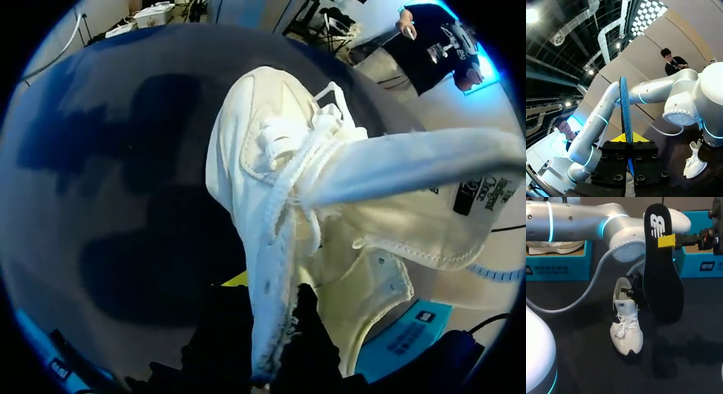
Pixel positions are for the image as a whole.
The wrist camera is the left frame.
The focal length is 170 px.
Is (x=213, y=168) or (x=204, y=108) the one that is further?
(x=204, y=108)

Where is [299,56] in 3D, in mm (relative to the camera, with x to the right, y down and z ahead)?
(73, -276, 239)

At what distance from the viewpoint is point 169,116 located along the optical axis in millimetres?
162

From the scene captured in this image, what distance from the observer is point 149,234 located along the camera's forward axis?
145 millimetres

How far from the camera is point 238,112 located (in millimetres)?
99

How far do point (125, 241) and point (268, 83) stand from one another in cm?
19.2

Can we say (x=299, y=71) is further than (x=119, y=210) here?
Yes

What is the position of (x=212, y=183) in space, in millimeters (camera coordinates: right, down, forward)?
(-35, -13, 123)

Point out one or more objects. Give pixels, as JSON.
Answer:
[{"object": "tongue", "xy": [412, 165]}]

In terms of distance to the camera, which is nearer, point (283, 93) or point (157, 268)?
point (283, 93)

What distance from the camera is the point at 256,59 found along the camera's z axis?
0.208 metres

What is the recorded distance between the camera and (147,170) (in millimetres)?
150

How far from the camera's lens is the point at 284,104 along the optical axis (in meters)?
0.099

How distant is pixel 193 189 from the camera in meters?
0.163

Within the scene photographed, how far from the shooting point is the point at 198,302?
0.492 feet

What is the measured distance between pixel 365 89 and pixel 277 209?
42.7cm

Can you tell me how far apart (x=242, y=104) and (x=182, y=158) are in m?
0.096

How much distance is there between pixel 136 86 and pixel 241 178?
0.729 feet
